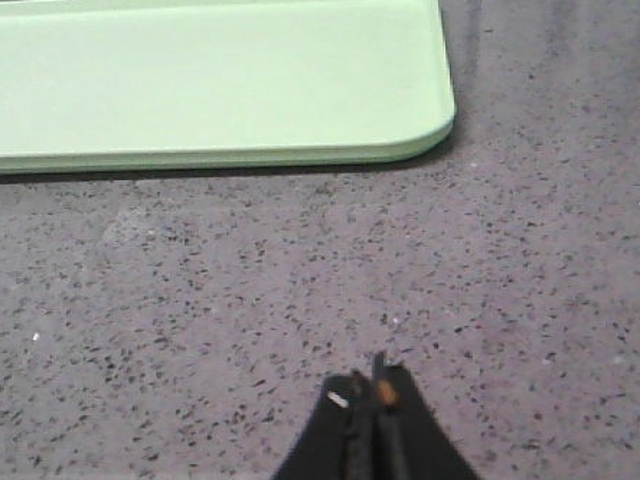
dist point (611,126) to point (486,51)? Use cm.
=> Approx. 12.0cm
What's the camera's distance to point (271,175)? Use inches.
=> Approx. 12.3in
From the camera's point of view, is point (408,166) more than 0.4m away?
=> No
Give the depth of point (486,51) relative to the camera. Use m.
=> Approx. 0.420m
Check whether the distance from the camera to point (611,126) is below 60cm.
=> Yes
